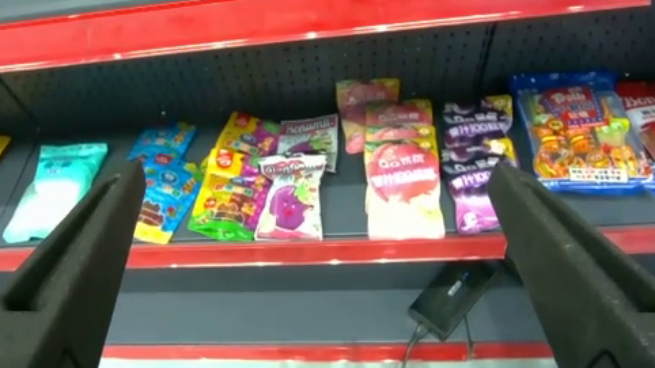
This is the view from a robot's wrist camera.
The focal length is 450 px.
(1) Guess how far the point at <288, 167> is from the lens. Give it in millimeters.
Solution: 719 millimeters
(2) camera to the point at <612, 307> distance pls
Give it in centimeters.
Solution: 8.1 centimeters
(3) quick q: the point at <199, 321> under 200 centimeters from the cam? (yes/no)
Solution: yes
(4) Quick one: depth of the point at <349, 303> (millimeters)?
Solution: 988 millimeters
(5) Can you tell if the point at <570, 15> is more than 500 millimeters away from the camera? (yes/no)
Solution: yes
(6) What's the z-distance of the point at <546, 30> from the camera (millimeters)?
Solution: 736 millimeters
